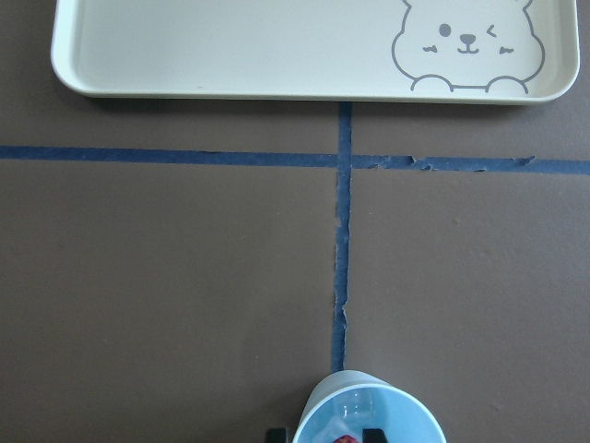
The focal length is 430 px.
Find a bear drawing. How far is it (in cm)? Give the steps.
Location: (468, 60)
Edges: (392, 46), (543, 46)
Size in pixels = 543 - 392 = 151 px
Actual size: about 11.2 cm
Depth = focal length * actual size / size in pixels = 430 * 11.2 / 151 = 31.9 cm
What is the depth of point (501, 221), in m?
0.301
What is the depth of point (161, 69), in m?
0.315
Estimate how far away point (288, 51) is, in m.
0.316
